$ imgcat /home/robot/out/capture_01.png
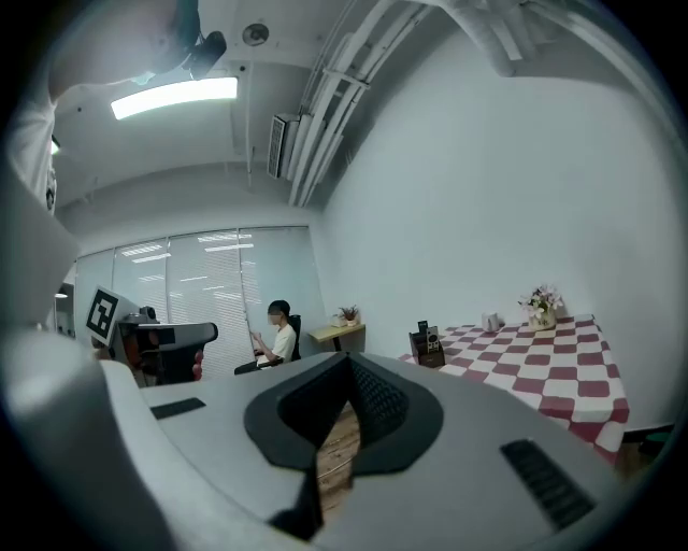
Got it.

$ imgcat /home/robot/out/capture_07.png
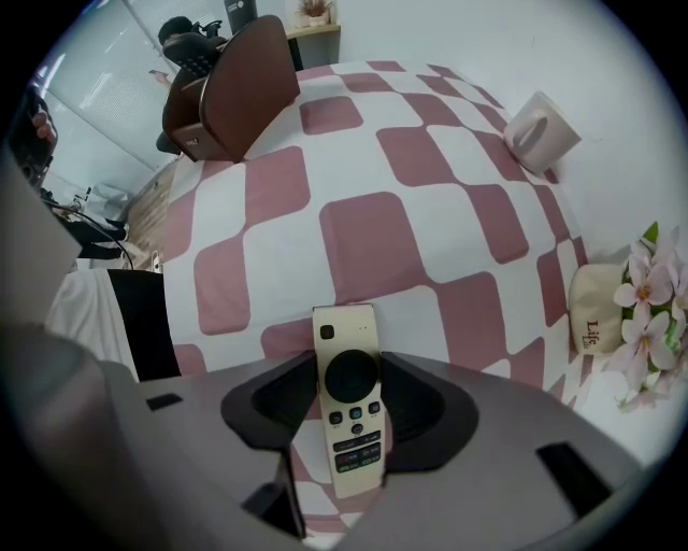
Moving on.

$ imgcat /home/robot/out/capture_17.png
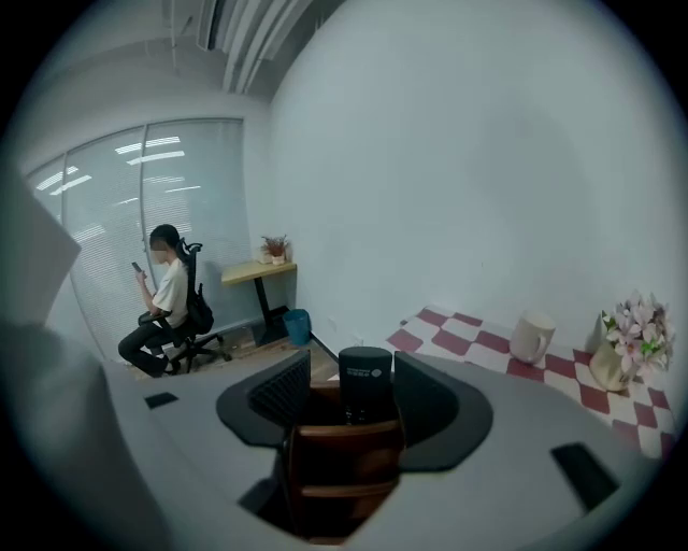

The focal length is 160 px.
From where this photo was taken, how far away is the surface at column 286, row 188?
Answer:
1.15 m
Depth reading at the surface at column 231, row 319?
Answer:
1.65 m
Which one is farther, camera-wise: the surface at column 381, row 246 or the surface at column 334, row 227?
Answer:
the surface at column 334, row 227
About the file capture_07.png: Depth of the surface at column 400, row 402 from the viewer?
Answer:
0.07 m
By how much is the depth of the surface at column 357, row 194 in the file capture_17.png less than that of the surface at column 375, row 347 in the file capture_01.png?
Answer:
1.20 m
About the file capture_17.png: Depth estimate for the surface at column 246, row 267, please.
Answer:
1.41 m
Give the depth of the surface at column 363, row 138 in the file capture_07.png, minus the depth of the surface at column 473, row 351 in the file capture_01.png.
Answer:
-0.41 m
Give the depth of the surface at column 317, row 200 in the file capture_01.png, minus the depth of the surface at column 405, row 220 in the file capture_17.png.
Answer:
2.20 m
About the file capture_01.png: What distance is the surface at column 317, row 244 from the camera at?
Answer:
2.55 m
